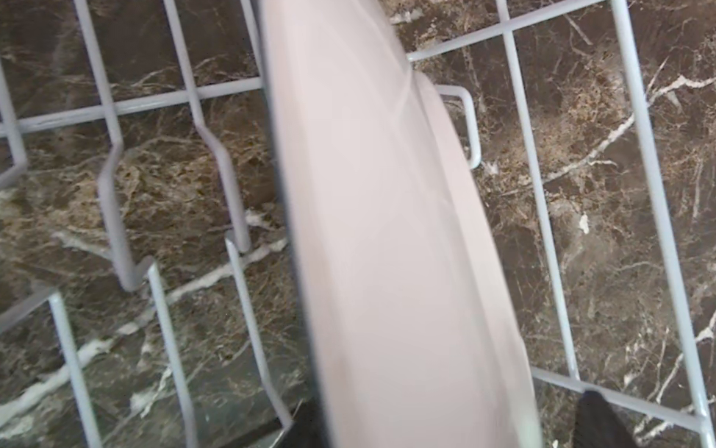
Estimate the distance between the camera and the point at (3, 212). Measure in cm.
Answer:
19.7
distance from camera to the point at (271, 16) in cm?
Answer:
6.9
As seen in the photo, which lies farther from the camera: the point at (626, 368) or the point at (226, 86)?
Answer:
point at (626, 368)
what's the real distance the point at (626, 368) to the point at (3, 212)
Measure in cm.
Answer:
32.5
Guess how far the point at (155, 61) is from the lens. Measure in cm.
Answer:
20.5
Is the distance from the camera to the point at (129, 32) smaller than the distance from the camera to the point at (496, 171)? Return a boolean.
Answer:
True
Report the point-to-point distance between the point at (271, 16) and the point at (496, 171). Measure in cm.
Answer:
21.4
